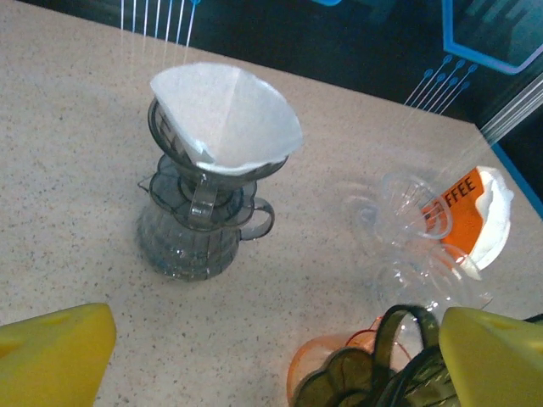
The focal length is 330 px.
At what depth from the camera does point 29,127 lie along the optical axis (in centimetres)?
38.4

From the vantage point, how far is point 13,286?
0.285 m

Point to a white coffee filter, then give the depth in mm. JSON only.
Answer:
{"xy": [225, 114], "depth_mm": 276}

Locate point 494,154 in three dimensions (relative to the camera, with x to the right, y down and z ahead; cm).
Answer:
(53.5, -11.6, 78.6)

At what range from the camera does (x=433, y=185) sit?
61.4 cm

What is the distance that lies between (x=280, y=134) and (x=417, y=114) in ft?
2.092

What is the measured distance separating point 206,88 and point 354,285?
292 millimetres

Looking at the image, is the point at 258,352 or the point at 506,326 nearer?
the point at 506,326

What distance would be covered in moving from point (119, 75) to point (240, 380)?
44.8 centimetres

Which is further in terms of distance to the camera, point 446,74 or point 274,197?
point 446,74

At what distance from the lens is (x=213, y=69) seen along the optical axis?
0.251 m

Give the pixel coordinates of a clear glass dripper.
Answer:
(407, 225)

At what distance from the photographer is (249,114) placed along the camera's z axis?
0.877 ft

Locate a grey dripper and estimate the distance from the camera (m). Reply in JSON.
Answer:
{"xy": [166, 133], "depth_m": 0.213}

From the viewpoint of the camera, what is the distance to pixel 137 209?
0.371m

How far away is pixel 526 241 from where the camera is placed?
61.1 centimetres

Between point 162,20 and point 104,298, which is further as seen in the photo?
point 162,20

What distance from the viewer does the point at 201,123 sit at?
0.885ft

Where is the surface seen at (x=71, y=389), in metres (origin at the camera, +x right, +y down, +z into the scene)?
(-0.047, 0.044, 0.076)

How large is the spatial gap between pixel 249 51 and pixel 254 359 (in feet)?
1.766
